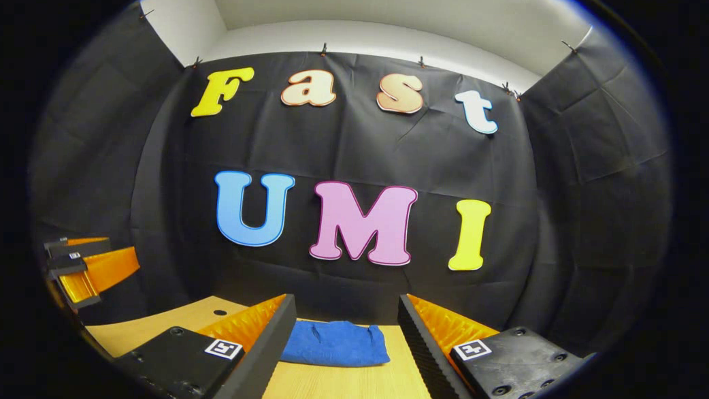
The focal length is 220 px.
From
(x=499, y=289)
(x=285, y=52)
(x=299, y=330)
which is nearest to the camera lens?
(x=299, y=330)

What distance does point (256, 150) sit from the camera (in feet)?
2.440

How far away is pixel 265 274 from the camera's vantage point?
28.21 inches

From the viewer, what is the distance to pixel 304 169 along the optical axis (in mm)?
741

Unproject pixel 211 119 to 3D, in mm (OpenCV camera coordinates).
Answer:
(-615, -399, 733)

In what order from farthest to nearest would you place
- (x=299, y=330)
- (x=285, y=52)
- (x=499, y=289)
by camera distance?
(x=285, y=52), (x=499, y=289), (x=299, y=330)

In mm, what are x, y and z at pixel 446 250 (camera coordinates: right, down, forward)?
(331, 204, 706)

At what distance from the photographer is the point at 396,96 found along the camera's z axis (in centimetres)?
76.9

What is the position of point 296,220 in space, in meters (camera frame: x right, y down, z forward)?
(-0.201, 0.084, 0.728)

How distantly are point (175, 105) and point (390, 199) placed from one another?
1.038 m

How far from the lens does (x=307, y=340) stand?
0.539 metres

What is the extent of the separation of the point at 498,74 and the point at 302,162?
125.0 centimetres

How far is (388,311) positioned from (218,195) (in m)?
0.816

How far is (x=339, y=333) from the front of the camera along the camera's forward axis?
2.008 feet

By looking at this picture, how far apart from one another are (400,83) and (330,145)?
43.9cm

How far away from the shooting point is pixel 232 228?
0.718m

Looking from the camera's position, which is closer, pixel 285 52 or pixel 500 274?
pixel 500 274

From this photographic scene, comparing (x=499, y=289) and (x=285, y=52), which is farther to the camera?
(x=285, y=52)

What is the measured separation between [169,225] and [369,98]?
3.330 ft

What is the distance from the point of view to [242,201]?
0.731 m

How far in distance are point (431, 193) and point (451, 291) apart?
42.9 cm

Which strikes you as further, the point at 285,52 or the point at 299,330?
the point at 285,52

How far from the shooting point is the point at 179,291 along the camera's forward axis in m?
0.645
